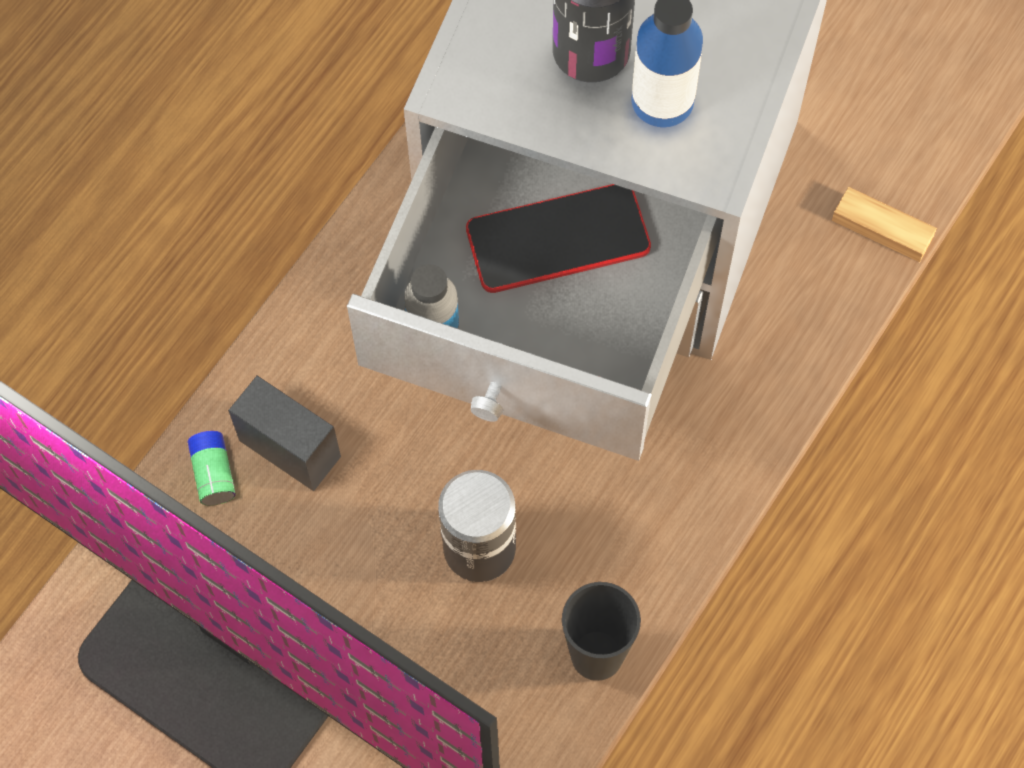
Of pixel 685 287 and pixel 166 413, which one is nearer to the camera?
pixel 685 287

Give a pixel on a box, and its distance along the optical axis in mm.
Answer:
[285, 433], 1832 mm

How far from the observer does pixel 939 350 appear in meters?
2.789

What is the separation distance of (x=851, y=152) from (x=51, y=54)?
1405mm

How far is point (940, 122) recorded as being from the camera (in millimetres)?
2039

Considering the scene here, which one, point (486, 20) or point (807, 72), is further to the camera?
point (807, 72)

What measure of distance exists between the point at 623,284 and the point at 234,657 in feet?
1.565

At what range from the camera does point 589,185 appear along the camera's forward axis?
1.839 metres

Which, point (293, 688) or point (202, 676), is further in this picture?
point (202, 676)

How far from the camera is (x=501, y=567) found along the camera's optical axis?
183.6 cm

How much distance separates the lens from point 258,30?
2.992 meters

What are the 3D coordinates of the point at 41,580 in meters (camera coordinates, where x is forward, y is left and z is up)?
(2.671, 0.612, -0.256)

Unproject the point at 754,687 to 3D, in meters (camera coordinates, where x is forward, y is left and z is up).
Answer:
(2.610, -0.308, -0.386)

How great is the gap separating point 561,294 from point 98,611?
1.659ft

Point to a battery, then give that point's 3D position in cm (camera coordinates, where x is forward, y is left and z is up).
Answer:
(211, 468), at (186.7, 27.3, -7.7)

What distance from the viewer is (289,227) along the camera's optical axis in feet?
9.408

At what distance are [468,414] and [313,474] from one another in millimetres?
161

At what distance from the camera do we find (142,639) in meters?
1.829

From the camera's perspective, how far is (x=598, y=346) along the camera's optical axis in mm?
1778
